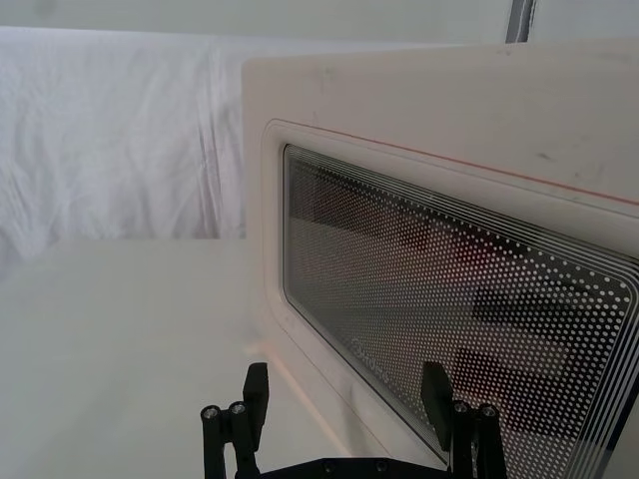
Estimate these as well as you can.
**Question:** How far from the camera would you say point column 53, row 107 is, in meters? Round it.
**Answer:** approximately 0.60 m

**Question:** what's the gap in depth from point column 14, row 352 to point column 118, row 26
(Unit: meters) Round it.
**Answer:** approximately 0.34 m

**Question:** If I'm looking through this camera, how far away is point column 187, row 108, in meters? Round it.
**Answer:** approximately 0.62 m

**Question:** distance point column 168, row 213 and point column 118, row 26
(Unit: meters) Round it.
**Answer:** approximately 0.36 m

